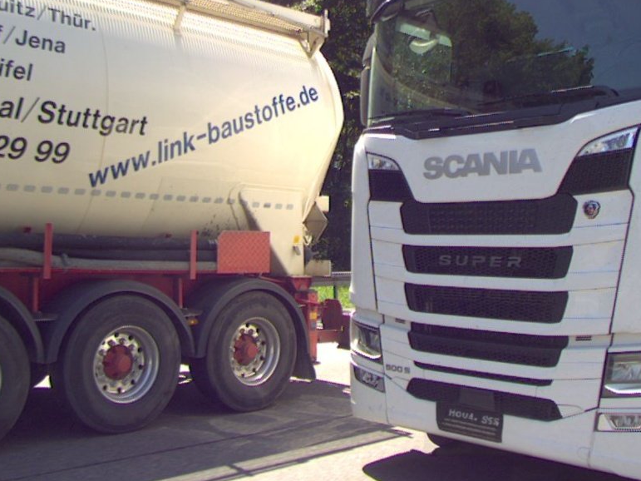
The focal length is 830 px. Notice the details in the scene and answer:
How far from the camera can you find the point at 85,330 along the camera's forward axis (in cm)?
615

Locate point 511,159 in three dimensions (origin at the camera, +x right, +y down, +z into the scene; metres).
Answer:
(1.16, -0.47, 5.08)

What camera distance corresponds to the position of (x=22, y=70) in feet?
19.0

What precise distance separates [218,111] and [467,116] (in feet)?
7.97

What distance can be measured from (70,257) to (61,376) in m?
2.53

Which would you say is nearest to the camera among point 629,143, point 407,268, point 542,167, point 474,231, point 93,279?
point 629,143

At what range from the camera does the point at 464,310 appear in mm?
5356

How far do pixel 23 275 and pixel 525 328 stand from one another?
3466mm

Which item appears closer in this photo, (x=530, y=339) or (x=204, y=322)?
(x=530, y=339)

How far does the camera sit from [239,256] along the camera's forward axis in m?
7.22

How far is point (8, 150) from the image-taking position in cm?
571

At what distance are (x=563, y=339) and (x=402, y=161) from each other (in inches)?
67.7

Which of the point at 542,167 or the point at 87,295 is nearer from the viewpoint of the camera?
the point at 542,167

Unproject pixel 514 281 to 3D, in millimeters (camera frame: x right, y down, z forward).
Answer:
(1171, 239, 5078)

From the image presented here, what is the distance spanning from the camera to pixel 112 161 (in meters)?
6.41

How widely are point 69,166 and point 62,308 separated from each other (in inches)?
43.7

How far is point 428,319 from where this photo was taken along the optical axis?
5.61m

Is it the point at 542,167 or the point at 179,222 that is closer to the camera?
the point at 542,167

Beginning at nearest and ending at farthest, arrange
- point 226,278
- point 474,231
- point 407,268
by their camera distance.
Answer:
point 474,231 < point 407,268 < point 226,278

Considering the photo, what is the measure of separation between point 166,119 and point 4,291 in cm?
181

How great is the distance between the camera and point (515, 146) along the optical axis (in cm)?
510

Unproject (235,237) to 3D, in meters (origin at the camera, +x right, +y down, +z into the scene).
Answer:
(-0.74, -0.03, 7.15)

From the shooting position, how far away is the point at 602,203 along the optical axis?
461cm
